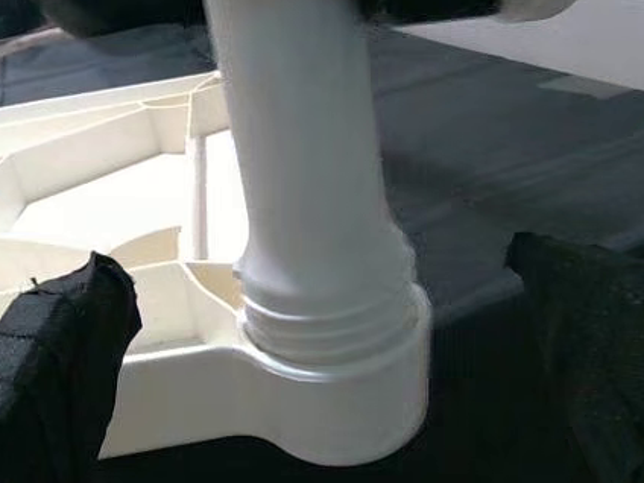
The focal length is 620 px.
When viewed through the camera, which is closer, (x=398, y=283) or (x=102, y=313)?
(x=102, y=313)

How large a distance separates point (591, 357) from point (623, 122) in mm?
334

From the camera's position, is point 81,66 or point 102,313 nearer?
point 102,313

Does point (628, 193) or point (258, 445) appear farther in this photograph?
point (628, 193)

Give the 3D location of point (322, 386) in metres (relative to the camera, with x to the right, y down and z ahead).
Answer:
(0.000, 0.037, 0.161)

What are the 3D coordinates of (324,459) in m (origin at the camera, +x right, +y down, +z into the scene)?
(0.001, 0.061, 0.177)

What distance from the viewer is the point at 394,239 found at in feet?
0.529

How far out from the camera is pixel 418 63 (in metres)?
0.546

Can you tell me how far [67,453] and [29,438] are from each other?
0.010 m

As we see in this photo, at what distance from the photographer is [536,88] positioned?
0.448 metres

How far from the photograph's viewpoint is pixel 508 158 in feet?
1.148

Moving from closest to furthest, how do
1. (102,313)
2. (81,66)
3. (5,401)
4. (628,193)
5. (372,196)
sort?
1. (5,401)
2. (102,313)
3. (372,196)
4. (628,193)
5. (81,66)

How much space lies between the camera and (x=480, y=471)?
238mm

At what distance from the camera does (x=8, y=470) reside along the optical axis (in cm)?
6.3

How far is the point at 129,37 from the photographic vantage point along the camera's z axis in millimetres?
822

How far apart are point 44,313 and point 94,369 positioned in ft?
0.040

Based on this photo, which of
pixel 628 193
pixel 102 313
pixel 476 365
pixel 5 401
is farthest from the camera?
pixel 628 193

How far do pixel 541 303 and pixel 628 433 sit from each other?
24 millimetres

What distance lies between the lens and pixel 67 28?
0.910 m

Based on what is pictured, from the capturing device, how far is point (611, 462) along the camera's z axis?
8.0cm

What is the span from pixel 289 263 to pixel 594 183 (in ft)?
0.715

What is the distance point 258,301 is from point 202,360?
2.3cm

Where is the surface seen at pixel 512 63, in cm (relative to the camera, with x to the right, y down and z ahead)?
(15.6, -14.6, 50.7)
